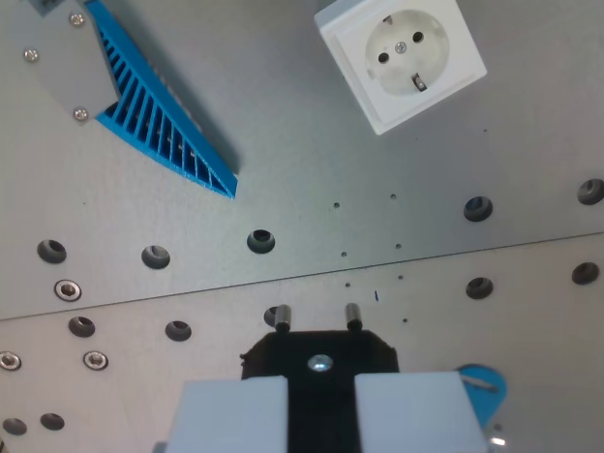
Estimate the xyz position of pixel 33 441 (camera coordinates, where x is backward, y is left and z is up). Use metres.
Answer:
(-0.459, 0.209, -0.168)

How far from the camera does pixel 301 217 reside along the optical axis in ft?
1.227

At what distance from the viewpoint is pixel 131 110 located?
31.8cm

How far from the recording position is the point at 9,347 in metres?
0.418

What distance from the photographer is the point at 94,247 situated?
382mm

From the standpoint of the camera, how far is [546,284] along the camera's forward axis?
401 millimetres

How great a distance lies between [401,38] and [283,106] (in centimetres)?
8.1

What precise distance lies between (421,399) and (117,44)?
0.254 meters

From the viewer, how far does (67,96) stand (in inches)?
11.75

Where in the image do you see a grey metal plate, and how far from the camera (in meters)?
[315,178], 0.362 meters

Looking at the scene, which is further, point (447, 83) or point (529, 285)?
point (529, 285)

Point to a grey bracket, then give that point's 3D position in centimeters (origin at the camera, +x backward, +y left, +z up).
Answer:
(63,63), at (-29.2, 11.6, 7.9)

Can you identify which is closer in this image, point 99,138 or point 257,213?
point 99,138

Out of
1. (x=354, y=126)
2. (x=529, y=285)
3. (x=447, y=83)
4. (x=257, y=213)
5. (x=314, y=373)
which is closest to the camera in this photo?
(x=314, y=373)

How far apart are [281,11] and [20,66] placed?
0.482 ft

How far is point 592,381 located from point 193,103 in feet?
1.158

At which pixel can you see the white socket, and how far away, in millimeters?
[402,54], 299 millimeters

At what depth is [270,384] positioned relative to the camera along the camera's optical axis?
0.354 feet

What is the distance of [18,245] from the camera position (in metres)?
0.381

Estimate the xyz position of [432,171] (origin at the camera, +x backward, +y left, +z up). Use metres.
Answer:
(-0.363, -0.080, 0.034)
